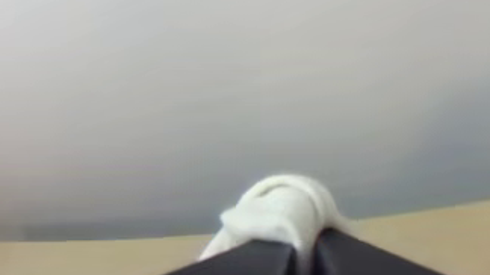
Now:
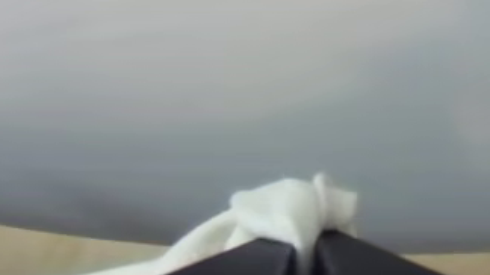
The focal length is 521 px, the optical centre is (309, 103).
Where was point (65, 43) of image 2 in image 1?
[230, 92]
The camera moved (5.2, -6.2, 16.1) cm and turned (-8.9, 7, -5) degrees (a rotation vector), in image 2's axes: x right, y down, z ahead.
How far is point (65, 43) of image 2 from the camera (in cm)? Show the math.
Match in image 1: (230, 92)
Lens distortion: too large to triangulate
Depth by eye ≈ 40.9 cm
